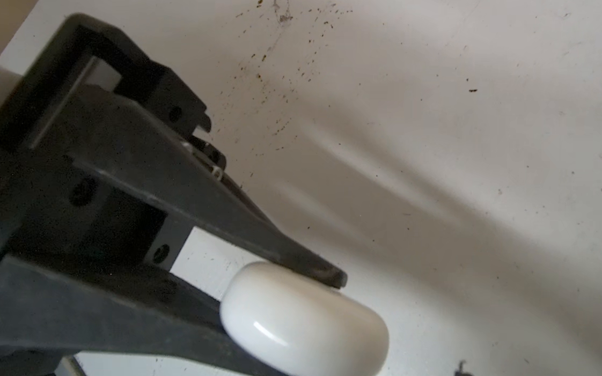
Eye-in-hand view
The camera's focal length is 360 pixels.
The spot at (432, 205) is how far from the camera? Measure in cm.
17.8 cm
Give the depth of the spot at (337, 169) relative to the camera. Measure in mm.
213 mm
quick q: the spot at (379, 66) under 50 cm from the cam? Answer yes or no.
yes
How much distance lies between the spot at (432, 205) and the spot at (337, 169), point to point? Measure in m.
0.061 m
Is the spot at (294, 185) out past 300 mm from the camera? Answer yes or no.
no
